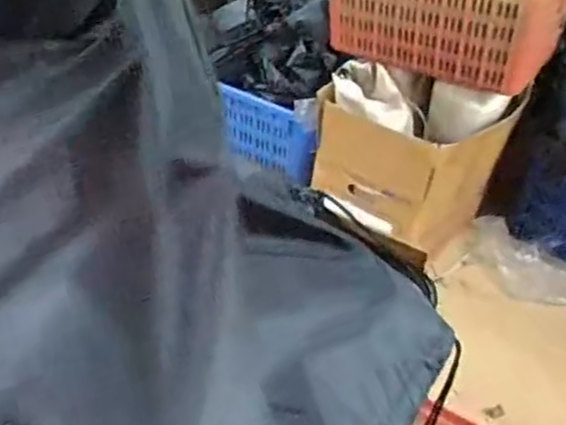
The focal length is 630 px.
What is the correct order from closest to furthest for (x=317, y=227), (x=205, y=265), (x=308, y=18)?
(x=205, y=265), (x=317, y=227), (x=308, y=18)

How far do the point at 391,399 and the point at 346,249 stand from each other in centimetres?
13.8

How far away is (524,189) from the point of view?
5.838ft

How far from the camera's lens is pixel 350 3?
1546 mm

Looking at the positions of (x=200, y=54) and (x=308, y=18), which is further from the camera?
(x=308, y=18)

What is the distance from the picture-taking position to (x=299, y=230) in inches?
23.93

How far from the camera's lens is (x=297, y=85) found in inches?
68.69

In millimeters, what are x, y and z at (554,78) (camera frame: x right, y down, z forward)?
(653, -328, 1569)

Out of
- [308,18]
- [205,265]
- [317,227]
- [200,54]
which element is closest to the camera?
[205,265]

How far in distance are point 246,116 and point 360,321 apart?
3.995 ft

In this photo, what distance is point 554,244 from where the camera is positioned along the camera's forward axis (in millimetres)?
1813

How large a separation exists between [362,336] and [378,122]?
97.1 cm

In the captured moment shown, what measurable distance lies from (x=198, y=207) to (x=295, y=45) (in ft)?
5.033

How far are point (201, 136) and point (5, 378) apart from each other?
0.439 ft

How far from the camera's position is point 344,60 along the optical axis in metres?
1.646

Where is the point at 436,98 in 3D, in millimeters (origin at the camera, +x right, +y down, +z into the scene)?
(382, -289, 1607)

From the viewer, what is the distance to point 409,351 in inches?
22.31

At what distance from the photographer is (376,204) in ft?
5.122

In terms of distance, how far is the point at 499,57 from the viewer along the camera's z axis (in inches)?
55.10

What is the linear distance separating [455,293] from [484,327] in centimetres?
10.4

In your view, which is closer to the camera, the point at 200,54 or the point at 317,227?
the point at 200,54

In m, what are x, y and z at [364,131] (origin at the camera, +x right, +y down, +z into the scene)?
(0.189, -0.192, 1.493)
